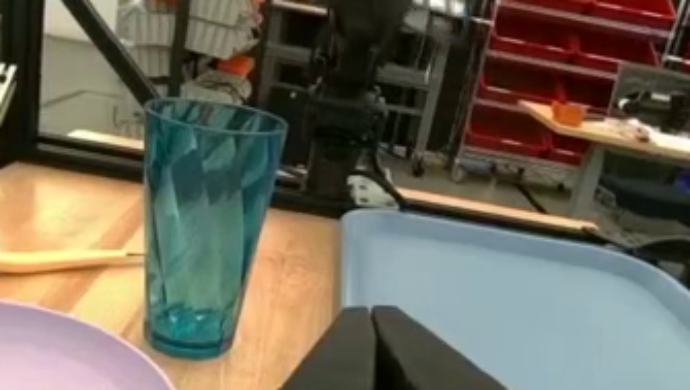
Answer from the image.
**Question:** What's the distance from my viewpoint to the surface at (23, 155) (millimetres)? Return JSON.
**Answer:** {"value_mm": 701}

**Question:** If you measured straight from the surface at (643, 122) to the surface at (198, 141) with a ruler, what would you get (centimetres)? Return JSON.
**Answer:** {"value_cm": 252.5}

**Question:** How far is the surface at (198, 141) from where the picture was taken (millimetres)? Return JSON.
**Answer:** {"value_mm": 364}

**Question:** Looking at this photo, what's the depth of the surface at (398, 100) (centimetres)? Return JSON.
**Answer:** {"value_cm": 388.0}

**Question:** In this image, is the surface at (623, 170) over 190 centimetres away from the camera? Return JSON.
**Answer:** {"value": true}

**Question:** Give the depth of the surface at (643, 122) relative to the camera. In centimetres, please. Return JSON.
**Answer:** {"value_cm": 258.2}

